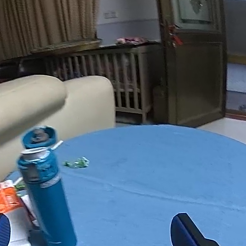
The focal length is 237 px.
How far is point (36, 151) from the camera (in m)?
0.350
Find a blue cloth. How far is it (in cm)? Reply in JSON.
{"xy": [165, 196], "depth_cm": 54.0}
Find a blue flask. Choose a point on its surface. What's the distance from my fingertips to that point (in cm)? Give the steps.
Where the fingertips would meet: at (87, 215), depth ≈ 13.1 cm
Blue flask: at (47, 196), depth ≈ 36.7 cm
Forward = object depth − fingertip depth = 36.7 − 13.1 = 23.6 cm
Right of the fingertips ≈ -6.4 cm
Down from the fingertips ≈ 3.3 cm
Straight-line distance = √(forward² + right² + down²) = √(23.6² + (-6.4)² + 3.3²) = 24.7 cm
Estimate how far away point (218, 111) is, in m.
2.358
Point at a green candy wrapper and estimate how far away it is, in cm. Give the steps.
Position in the image: (76, 164)
Opposite edges: (65, 167), (89, 161)
Size in the image = √((89 − 65)² + (167 − 161)²) = 25 px
Real size ≈ 7.5 cm
Depth = focal length × real size ÷ size in the image = 237 × 7.5 ÷ 25 = 71.1 cm
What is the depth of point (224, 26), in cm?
191.8
